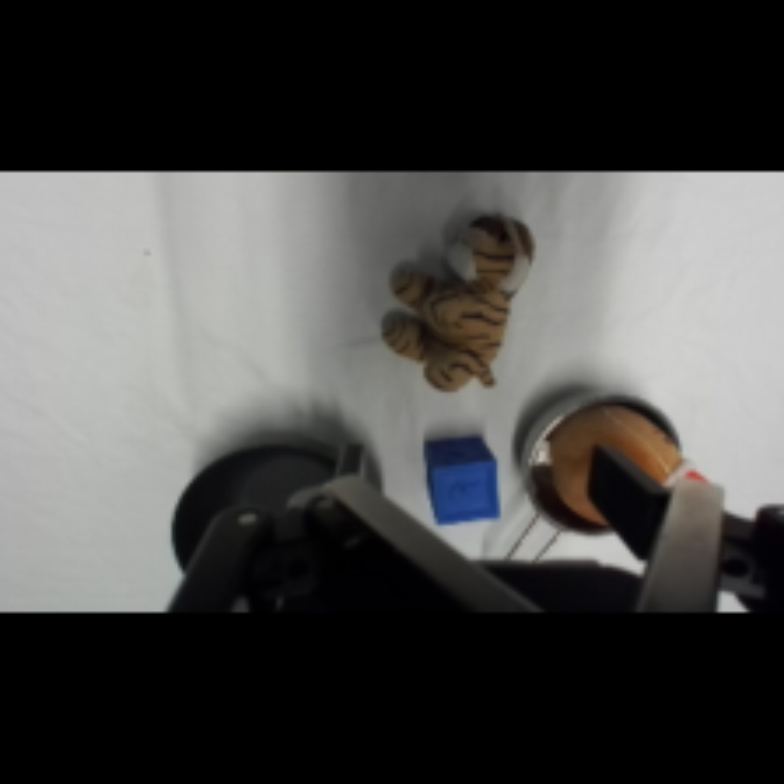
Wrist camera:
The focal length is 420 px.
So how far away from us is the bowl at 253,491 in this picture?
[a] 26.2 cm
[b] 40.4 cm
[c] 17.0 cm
[b] 40.4 cm
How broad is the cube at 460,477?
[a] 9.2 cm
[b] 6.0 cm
[b] 6.0 cm
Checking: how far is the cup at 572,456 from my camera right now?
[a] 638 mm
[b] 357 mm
[b] 357 mm
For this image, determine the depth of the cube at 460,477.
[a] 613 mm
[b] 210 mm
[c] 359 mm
[c] 359 mm
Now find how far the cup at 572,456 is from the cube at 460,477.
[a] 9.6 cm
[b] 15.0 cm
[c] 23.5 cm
[a] 9.6 cm
